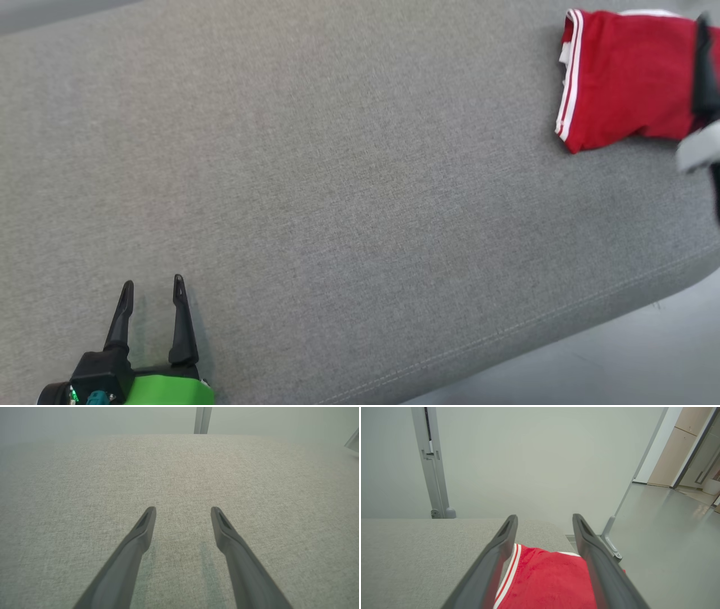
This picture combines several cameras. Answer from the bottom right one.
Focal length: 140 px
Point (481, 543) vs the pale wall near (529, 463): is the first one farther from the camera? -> no
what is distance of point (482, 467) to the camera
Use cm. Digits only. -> 55.5
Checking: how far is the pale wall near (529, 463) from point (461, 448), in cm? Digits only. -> 26.5
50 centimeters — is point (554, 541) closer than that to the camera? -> yes
